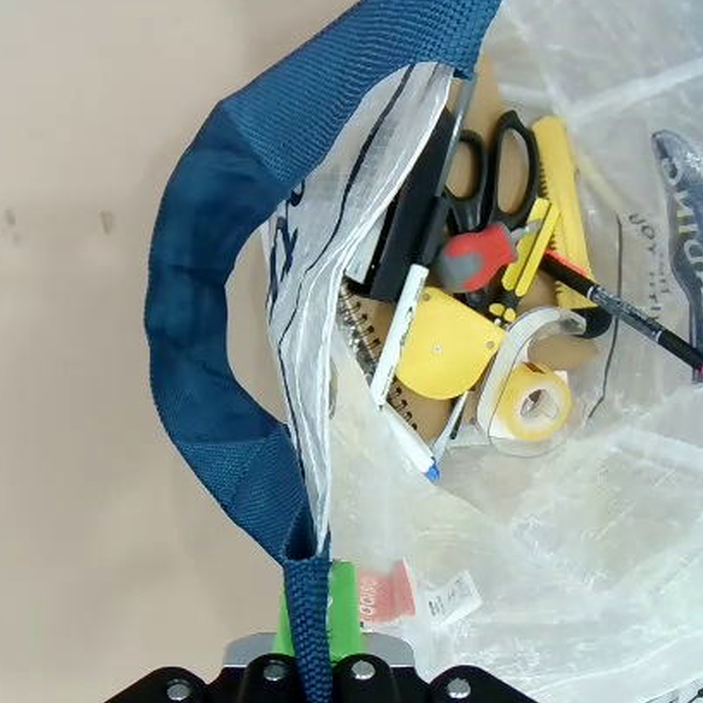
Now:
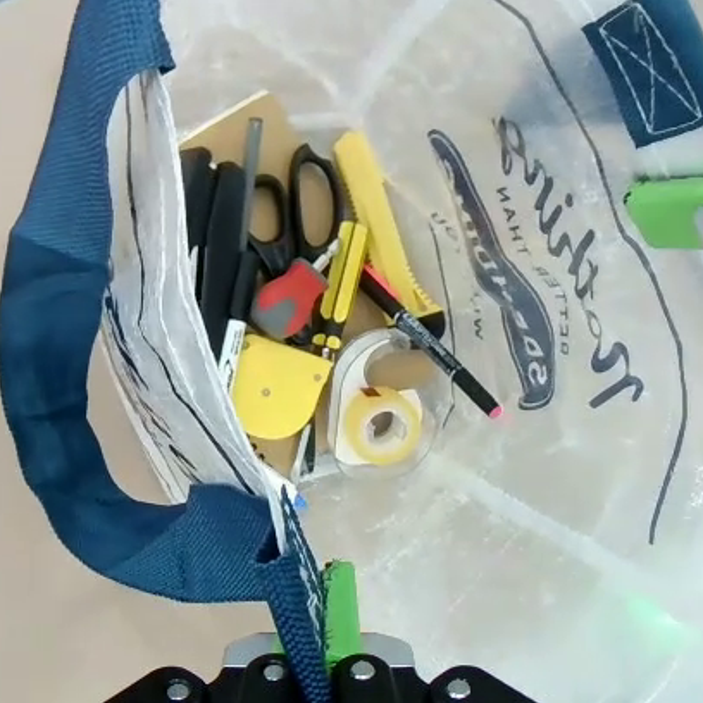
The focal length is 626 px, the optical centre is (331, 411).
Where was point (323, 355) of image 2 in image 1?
[496, 324]
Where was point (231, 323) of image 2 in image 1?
[415, 267]
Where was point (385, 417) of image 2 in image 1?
[541, 395]
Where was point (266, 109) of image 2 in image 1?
[479, 70]
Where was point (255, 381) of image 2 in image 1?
[429, 336]
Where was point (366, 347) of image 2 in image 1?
[534, 324]
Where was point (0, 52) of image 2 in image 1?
out of view
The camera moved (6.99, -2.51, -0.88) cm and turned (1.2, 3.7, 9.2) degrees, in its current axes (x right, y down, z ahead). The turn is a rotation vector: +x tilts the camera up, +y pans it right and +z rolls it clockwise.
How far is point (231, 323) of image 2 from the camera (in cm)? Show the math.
Same point in image 1: (415, 267)
Lens distortion: small
Corrected for the turn = (415, 267) rotated by (-1.2, -3.7, -9.2) degrees = (351, 273)
Parallax in x = 351 - 231 = 120 px
Pixels from centre = 351 - 331 = 20 px
Depth = (focal length · move right - pixels from centre · move ahead) / parallax = (626 · 6.99 - 20 · (-0.88)) / 120 = (4375.74 - (-17.6)) / 120 = 4393.34 / 120 = 36.6 cm
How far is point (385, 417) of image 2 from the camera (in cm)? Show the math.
Same point in image 1: (541, 395)
Lens distortion: too large to triangulate
Depth by eye ≈ 40.8 cm
